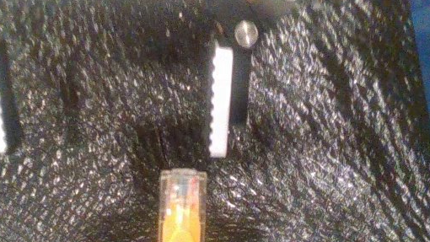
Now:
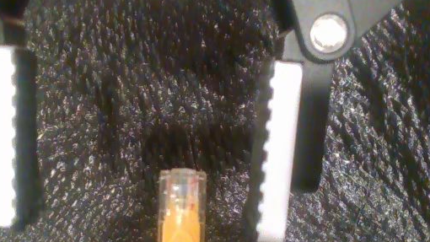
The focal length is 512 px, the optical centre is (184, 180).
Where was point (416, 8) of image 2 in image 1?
out of view
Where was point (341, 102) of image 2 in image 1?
[307, 89]
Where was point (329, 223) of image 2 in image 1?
[298, 210]
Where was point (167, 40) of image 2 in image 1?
[131, 31]
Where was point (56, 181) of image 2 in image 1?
[24, 177]
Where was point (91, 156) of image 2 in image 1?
[58, 151]
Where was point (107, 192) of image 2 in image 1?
[76, 187]
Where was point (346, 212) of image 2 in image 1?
[314, 198]
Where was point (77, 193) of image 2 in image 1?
[45, 189]
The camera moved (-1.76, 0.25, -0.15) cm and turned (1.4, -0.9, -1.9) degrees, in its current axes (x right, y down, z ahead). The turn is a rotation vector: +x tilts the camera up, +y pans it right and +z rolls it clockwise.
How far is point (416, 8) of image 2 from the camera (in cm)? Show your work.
Same point in image 1: out of view, so can't triangulate
Estimated depth ~ 41.7 cm
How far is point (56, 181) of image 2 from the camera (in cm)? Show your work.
Same point in image 1: (24, 177)
Lens distortion: small
Corrected for the turn = (24, 177) rotated by (-1.4, 0.9, 1.9) degrees = (33, 184)
Parallax in x = 33 - 56 = -23 px
Pixels from centre = 33 - 184 = -151 px
Depth = (focal length * move right - pixels from centre * move ahead) / parallax = (512 * (-1.76) - (-151) * (-0.15)) / (-23) = (-901.12 - 22.65) / (-23) = -923.77 / (-23) = 40.2 cm
